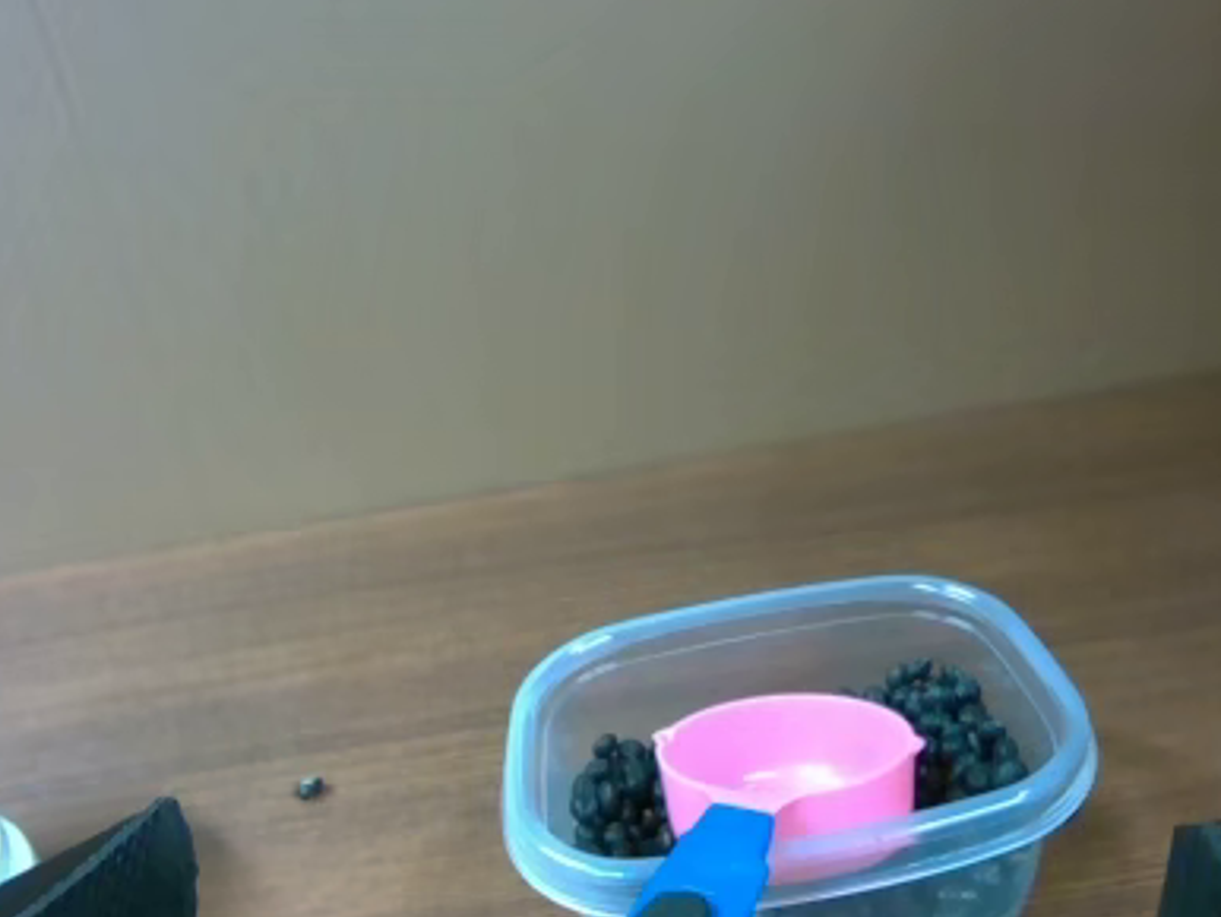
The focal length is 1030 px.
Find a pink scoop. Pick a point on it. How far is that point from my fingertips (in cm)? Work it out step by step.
Where the fingertips would meet: pixel (692, 867), depth ≈ 9.5 cm
Pink scoop: pixel (792, 757), depth ≈ 31.5 cm
Ahead = object depth - fingertip depth = 31.5 - 9.5 = 22.0 cm
Right of the fingertips ≈ 3.0 cm
Down from the fingertips ≈ 4.7 cm
Straight-line distance = sqrt(ahead^2 + right^2 + down^2) = sqrt(22.0^2 + 3.0^2 + 4.7^2) = 22.7 cm
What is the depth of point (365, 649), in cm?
48.8
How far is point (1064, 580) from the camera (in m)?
0.466
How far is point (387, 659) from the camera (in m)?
0.480
